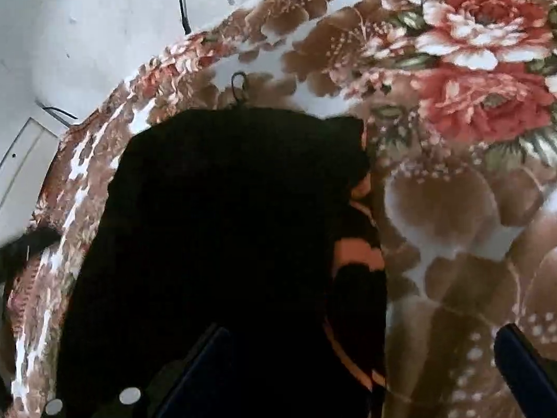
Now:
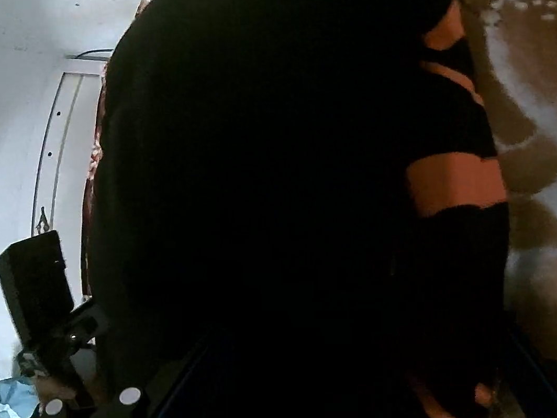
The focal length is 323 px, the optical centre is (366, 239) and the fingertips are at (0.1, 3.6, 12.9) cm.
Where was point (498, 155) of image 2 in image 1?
[383, 254]
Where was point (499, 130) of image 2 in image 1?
[384, 241]
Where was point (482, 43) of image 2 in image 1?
[381, 195]
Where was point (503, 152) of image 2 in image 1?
[386, 254]
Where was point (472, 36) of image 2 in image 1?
[376, 189]
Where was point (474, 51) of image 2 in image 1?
[376, 199]
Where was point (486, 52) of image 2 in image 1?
[382, 200]
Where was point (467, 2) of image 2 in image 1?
[377, 171]
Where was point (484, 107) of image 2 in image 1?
[377, 228]
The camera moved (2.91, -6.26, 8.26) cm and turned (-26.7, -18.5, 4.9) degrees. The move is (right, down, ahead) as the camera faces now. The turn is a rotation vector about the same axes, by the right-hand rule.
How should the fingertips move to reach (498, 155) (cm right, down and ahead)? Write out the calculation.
Same point in image 1: (383, 254)
Lens distortion: too large to triangulate
Depth ≈ 11.1 cm
Right of the camera ≈ 4.9 cm
Down from the camera ≈ -3.1 cm
From the fingertips = (right, down, depth) - fingertips = (4.9, -3.1, 11.1) - (0.1, 3.6, 12.9) = (4.8, -6.7, -1.8) cm
Would closing now pinch that exact spot? no
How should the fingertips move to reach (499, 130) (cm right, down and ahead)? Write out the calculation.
Same point in image 1: (384, 241)
Lens distortion: too large to triangulate
Depth ≈ 11.1 cm
Right of the camera ≈ 5.1 cm
Down from the camera ≈ -4.2 cm
From the fingertips = (right, down, depth) - fingertips = (5.1, -4.2, 11.1) - (0.1, 3.6, 12.9) = (5.0, -7.8, -1.8) cm
Would closing now pinch that exact spot? no
